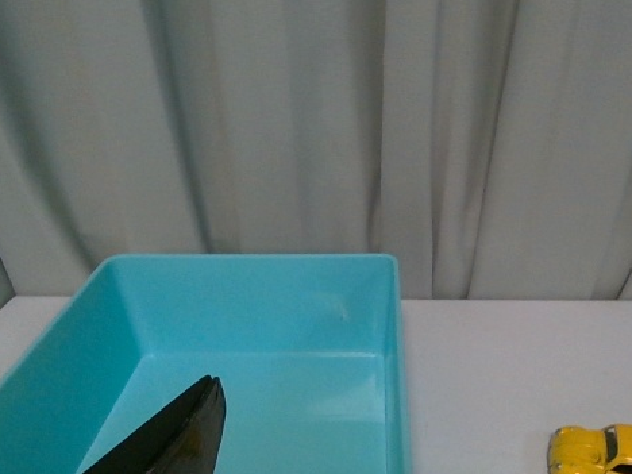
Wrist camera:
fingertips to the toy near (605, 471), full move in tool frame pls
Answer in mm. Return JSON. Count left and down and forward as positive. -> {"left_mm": -139, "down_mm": 228, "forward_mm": 164}
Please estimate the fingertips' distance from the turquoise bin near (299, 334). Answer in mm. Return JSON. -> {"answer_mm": 386}
